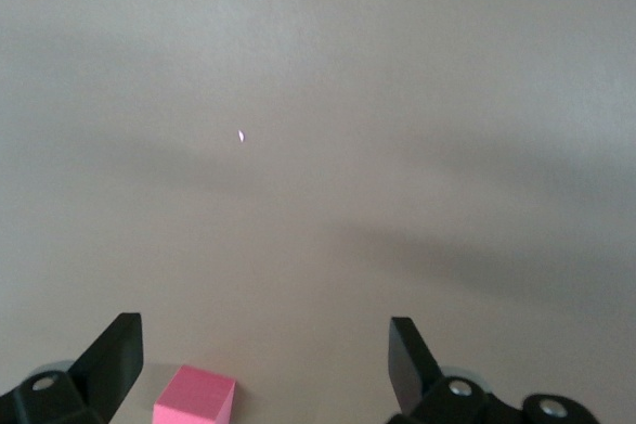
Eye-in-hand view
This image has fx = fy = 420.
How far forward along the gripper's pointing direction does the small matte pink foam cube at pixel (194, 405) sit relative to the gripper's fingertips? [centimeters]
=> 21.5 cm
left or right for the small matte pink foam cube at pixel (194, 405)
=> Left
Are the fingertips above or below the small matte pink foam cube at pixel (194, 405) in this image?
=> Above
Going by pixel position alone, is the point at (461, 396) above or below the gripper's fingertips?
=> Below
